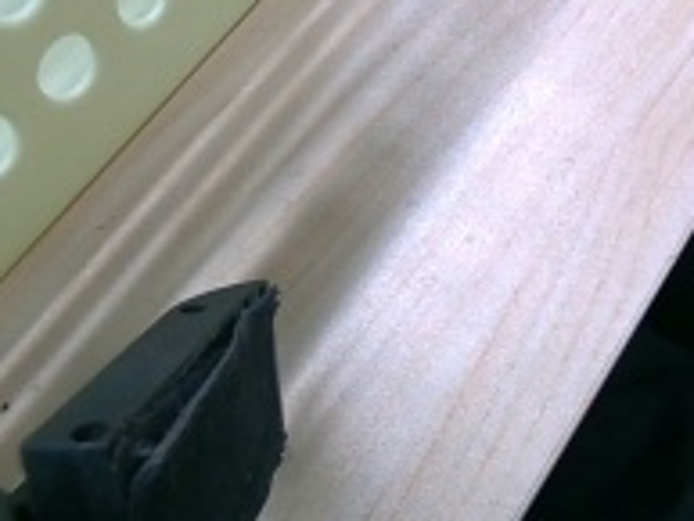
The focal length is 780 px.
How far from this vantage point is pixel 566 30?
135 millimetres

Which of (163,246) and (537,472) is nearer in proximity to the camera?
(537,472)

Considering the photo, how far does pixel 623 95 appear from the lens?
12.7 cm

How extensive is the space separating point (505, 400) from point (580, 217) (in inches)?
1.26

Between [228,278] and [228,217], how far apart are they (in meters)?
0.01

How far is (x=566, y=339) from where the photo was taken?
111 mm

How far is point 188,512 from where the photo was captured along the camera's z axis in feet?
0.24

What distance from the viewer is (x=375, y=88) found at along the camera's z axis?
13.4cm

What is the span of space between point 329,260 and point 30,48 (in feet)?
0.15

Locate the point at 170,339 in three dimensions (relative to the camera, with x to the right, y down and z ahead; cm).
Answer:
(-1.7, 0.8, 8.1)

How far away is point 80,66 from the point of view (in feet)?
0.38

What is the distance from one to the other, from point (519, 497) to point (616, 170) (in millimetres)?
54

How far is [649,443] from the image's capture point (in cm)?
19.5

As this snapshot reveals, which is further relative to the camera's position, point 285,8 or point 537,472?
point 285,8

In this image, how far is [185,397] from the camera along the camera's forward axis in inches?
2.91

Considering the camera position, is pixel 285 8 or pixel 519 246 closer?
pixel 519 246

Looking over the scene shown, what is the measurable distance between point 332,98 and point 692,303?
171mm

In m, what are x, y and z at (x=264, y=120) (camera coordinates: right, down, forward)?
(-0.013, -0.023, 0.134)

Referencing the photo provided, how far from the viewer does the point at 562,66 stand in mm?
131

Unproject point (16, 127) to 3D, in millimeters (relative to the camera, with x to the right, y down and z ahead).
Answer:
(-42, -17, 111)

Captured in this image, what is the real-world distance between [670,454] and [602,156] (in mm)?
108
